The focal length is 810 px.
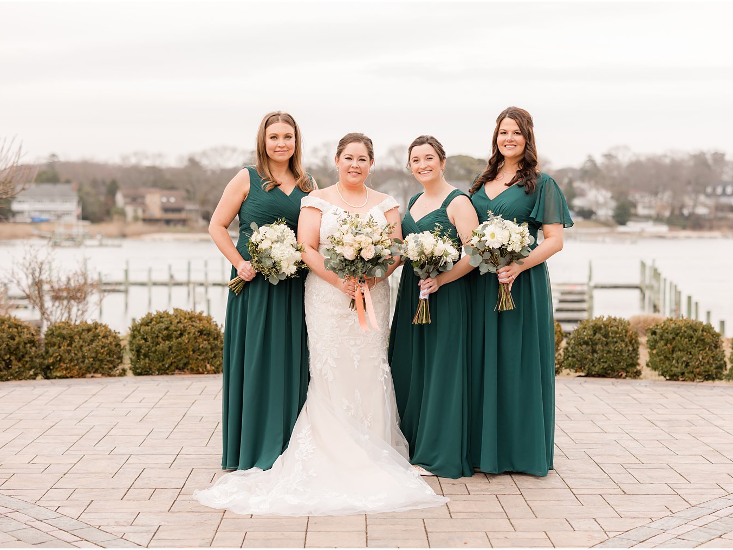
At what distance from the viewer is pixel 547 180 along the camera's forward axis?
5.42 m

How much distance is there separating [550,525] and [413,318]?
1.65m

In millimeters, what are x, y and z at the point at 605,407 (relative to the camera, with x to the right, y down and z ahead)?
(2310, 1278, 7795)

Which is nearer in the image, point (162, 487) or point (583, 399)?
point (162, 487)

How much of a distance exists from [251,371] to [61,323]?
4623 millimetres

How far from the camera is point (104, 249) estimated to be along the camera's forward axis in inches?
1847

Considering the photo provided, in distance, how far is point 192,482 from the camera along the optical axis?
17.5 feet

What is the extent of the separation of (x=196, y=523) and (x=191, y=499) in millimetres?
435

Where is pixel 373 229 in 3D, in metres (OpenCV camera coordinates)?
(0.04, -0.28, 4.99)

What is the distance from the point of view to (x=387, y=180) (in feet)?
70.1

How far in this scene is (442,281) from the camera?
17.5 ft

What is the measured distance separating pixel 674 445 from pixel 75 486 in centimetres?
446

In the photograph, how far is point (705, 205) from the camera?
3837cm

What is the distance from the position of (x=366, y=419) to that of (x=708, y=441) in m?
3.02

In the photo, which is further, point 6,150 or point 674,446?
point 6,150

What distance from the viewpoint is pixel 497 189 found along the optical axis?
5520 mm

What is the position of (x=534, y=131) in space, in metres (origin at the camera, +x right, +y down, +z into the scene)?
(1.14, -0.97, 5.46)

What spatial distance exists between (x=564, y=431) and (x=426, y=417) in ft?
6.24

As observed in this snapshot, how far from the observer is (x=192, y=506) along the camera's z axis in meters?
4.85

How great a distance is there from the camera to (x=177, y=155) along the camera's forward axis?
131ft

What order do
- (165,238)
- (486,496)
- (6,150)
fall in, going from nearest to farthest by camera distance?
(486,496), (6,150), (165,238)

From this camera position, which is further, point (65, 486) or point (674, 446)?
point (674, 446)

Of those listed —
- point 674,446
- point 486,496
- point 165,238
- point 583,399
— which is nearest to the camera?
point 486,496
